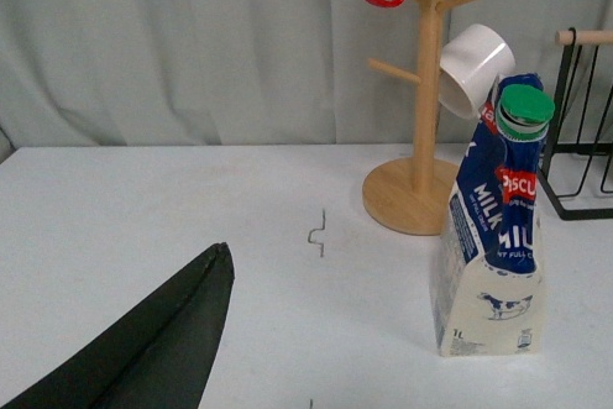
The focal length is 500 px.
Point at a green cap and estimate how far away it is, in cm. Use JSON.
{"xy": [525, 109], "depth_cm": 26.6}
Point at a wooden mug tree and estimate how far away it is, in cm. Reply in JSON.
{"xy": [408, 189], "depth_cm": 51.5}
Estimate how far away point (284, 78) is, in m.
0.55
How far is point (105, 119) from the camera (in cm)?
58.5
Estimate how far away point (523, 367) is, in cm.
35.6
